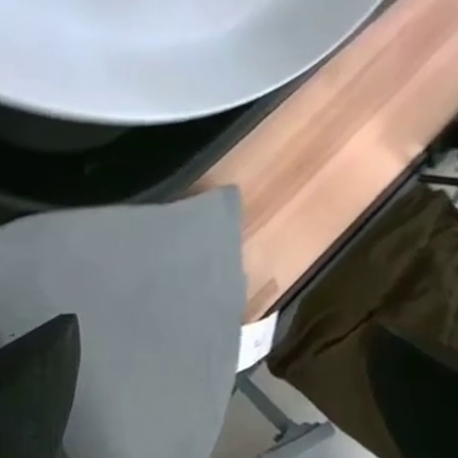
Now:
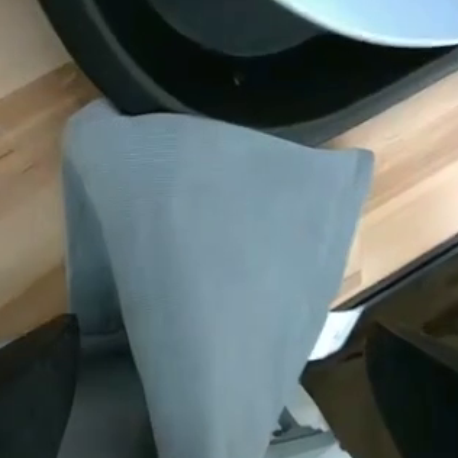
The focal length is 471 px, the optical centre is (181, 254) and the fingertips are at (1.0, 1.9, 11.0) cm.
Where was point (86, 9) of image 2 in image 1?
out of view
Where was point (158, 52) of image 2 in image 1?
[10, 170]
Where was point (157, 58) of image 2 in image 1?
[10, 176]
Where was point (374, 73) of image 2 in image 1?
[204, 129]
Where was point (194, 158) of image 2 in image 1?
[66, 244]
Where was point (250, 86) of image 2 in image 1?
[102, 169]
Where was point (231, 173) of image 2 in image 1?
[99, 246]
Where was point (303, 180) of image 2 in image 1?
[173, 230]
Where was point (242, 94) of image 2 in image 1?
[97, 178]
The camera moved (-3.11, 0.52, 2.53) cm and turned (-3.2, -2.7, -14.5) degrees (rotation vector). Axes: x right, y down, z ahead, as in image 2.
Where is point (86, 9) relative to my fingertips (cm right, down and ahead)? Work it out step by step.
Same point in image 1: out of view, so can't triangulate
Depth ≈ 9.7 cm
Right of the camera = (x - centre x) × depth / focal length = (86 - 181) × 9.7 / 471 = -2.0 cm
Down from the camera = (y - centre y) × depth / focal length = (9 - 254) × 9.7 / 471 = -5.0 cm
Offset = (right, down, depth) - fingertips = (-2.0, -5.0, 9.7) - (1.0, 1.9, 11.0) = (-3.0, -6.9, -1.3) cm
Between the fingers? no
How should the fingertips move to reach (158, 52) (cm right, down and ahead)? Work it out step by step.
Same point in image 1: (10, 170)
Lens distortion: small
Corrected for the turn = (10, 170) rotated by (3.2, 2.7, 14.5) degrees = (62, 107)
Parallax in x = 62 - 158 = -96 px
Pixels from centre = 62 - 181 = -119 px
Depth = (focal length × move right - pixels from centre × move ahead) / parallax = (471 × (-3.11) - (-119) × 2.53) / (-96) = (-1464.81 - (-301.07)) / (-96) = -1163.74 / (-96) = 12.1 cm
Right of the camera = (x - centre x) × depth / focal length = (158 - 181) × 12.1 / 471 = -0.6 cm
Down from the camera = (y - centre y) × depth / focal length = (52 - 254) × 12.1 / 471 = -5.2 cm
Offset = (right, down, depth) - fingertips = (-0.6, -5.2, 12.1) - (1.0, 1.9, 11.0) = (-1.6, -7.1, 1.1) cm
Between the fingers? no
